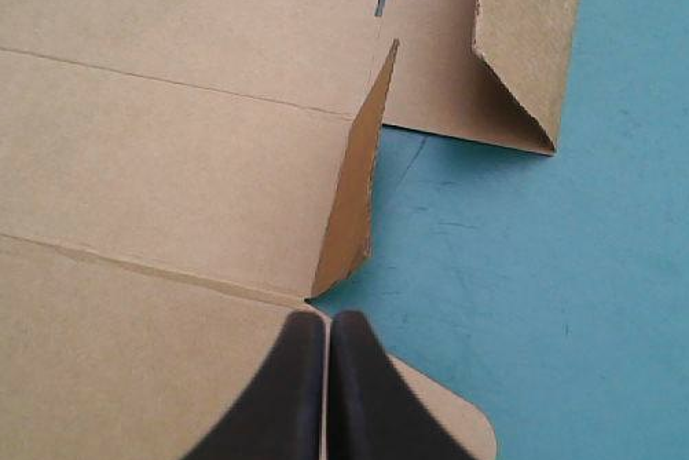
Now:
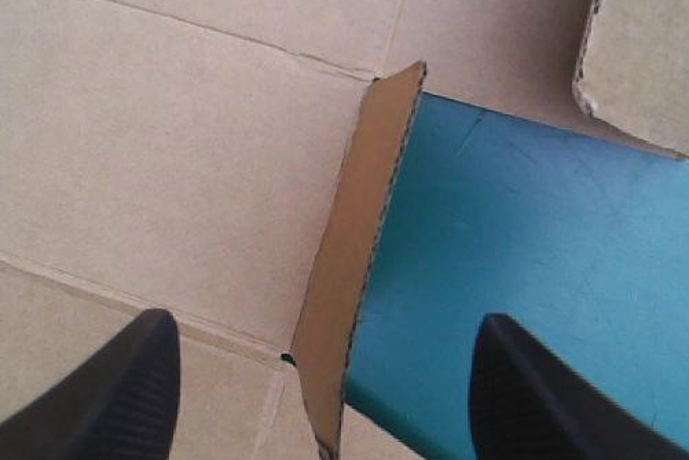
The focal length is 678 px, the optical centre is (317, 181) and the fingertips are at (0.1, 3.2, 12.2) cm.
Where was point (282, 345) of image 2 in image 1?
[305, 292]
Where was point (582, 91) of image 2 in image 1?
[474, 48]
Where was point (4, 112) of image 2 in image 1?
[103, 154]
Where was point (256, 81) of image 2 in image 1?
[279, 125]
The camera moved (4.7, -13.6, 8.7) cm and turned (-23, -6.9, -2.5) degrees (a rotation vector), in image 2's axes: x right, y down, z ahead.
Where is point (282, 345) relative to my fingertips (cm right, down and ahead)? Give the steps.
In image 1: (305, 292)
Lens distortion: small
With the camera's turn undone = (305, 292) rotated by (23, 6.9, 2.5) degrees = (390, 17)
Parallax in y = 17 − 345 = -328 px
Pixels from centre = 17 − 181 = -164 px
Depth = (focal length × move down − pixels from centre × move ahead) ÷ parallax = (678 × (-13.6) − (-164) × 8.7) ÷ (-328) = (-9220.8 − (-1426.8)) ÷ (-328) = -7794 ÷ (-328) = 23.8 cm
Right of the camera = (x − centre x) × depth ÷ focal length = (282 − 317) × 23.8 ÷ 678 = -1.2 cm
Down from the camera = (y − centre y) × depth ÷ focal length = (345 − 181) × 23.8 ÷ 678 = 5.8 cm
From the fingertips = (right, down, depth) − fingertips = (-1.2, 5.8, 23.8) − (0.1, 3.2, 12.2) = (-1.3, 2.6, 11.6) cm
Between the fingers? no
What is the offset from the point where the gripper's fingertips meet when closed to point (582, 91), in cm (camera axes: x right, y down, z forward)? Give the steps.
In image 1: (474, 48)
Lens distortion: small
With the camera's turn undone = (474, 48) rotated by (23, 6.9, 2.5) degrees = (617, -280)
Parallax in y = -280 − 91 = -371 px
Pixels from centre = -280 − 181 = -461 px
Depth = (focal length × move down − pixels from centre × move ahead) ÷ parallax = (678 × (-13.6) − (-461) × 8.7) ÷ (-371) = (-9220.8 − (-4010.7)) ÷ (-371) = -5210.1 ÷ (-371) = 14.0 cm
Right of the camera = (x − centre x) × depth ÷ focal length = (582 − 317) × 14.0 ÷ 678 = 5.5 cm
Down from the camera = (y − centre y) × depth ÷ focal length = (91 − 181) × 14.0 ÷ 678 = -1.9 cm
From the fingertips = (right, down, depth) − fingertips = (5.5, -1.9, 14.0) − (0.1, 3.2, 12.2) = (5.4, -5.1, 1.8) cm
Between the fingers? no
